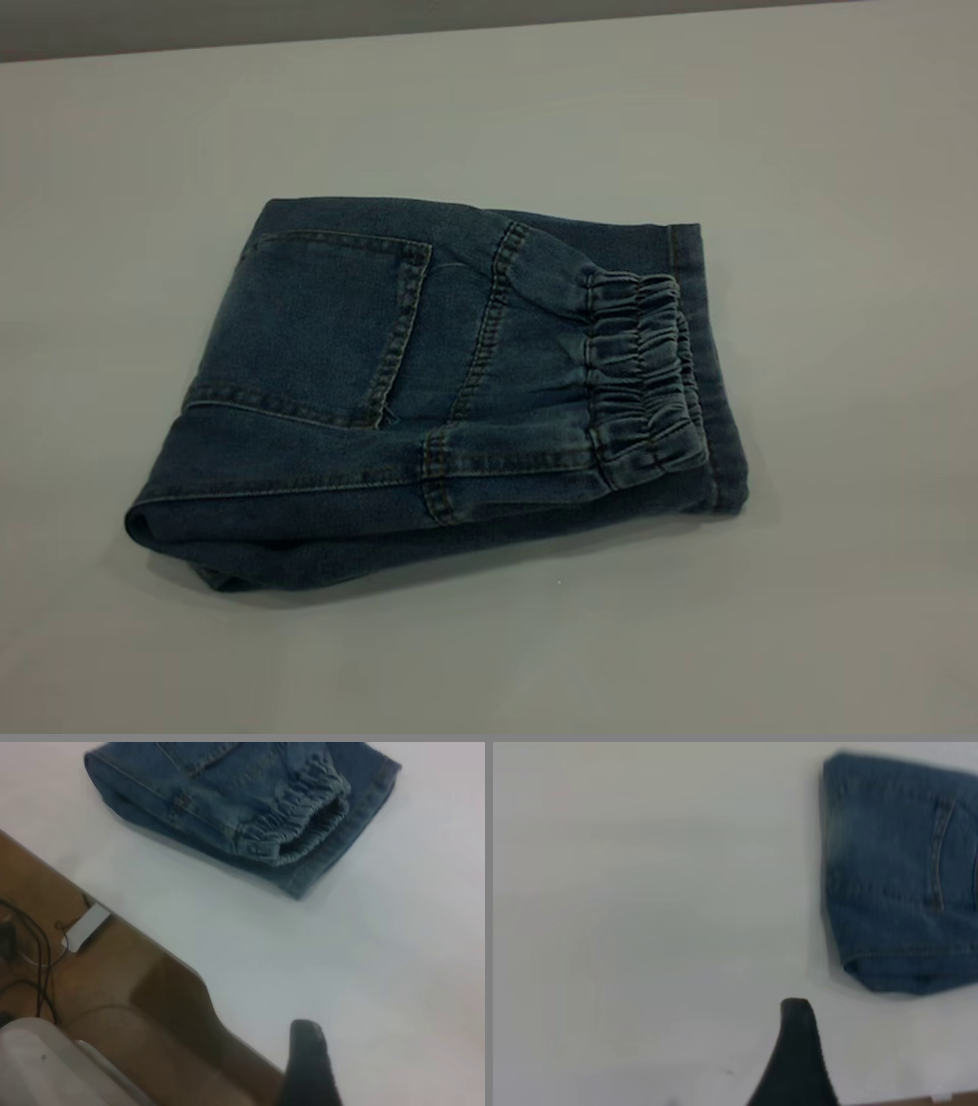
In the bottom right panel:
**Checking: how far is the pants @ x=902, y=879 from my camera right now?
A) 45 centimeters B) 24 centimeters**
A

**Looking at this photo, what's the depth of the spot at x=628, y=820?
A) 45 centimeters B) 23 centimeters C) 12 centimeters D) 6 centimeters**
A

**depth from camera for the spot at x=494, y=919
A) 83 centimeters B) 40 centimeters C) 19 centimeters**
B

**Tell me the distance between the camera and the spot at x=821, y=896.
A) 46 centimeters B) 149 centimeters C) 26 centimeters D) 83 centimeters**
A

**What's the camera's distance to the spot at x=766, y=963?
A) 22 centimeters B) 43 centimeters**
B

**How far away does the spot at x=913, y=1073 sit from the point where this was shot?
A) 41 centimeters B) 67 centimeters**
A

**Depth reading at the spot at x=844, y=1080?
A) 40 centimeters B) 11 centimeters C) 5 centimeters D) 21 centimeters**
A

